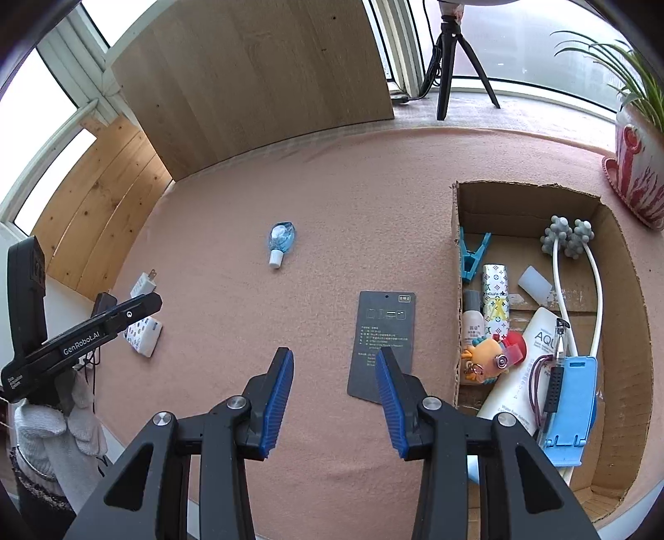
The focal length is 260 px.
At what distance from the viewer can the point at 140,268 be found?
40.0 centimetres

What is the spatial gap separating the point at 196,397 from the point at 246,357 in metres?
0.083

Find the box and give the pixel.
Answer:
(623,266)

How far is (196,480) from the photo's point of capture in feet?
0.624

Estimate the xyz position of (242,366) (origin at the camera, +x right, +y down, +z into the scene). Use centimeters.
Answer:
(-9.0, 7.9, 23.7)

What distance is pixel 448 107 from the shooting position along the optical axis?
0.343 metres

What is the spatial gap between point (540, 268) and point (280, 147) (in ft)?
1.461

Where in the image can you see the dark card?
(384, 341)

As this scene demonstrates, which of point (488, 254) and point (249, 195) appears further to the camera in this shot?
point (249, 195)

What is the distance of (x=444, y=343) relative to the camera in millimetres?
190

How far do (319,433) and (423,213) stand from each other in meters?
0.234

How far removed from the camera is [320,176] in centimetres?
33.2

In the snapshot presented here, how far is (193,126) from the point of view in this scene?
0.408m

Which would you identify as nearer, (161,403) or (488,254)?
(488,254)

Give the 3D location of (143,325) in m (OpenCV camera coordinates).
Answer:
(-0.260, 0.051, 0.278)

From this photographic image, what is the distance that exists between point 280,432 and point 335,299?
0.133 metres

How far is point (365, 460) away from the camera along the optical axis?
166 mm

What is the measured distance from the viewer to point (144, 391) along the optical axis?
265 mm
